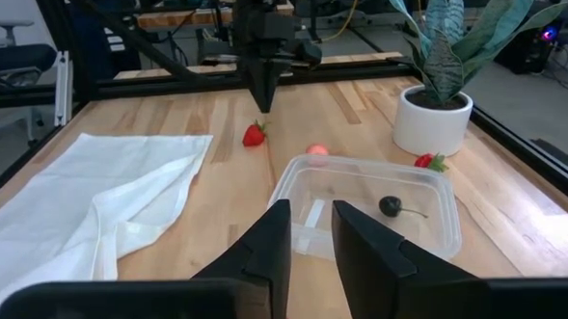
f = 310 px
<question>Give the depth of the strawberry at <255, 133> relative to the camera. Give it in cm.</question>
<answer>49.6 centimetres</answer>
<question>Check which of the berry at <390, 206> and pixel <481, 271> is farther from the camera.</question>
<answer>The berry at <390, 206></answer>
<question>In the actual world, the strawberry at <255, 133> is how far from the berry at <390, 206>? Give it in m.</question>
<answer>0.241 metres</answer>
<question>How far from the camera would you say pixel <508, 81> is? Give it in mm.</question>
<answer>3063 millimetres</answer>
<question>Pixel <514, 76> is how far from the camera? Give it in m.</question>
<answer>3.142 metres</answer>
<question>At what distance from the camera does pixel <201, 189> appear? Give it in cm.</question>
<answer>41.6 centimetres</answer>
